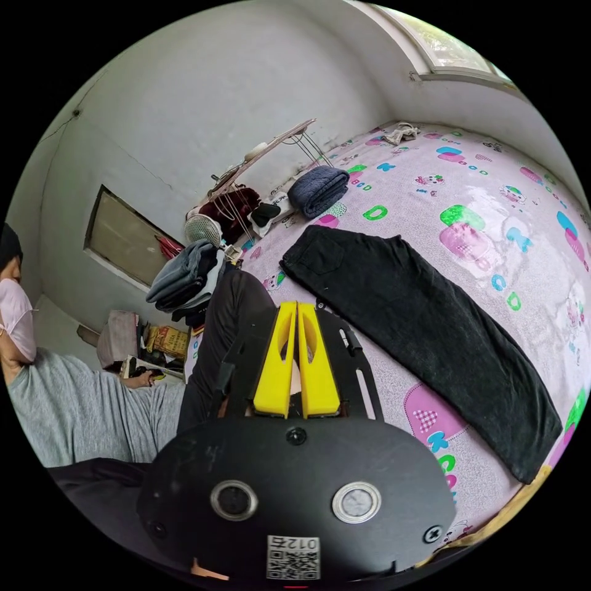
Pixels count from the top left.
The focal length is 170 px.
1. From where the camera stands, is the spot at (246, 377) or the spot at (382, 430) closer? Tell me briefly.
The nearer one is the spot at (382, 430).
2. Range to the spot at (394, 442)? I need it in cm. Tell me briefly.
4.0 centimetres or so.
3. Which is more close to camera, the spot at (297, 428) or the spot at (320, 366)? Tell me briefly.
The spot at (297, 428) is nearer the lens.
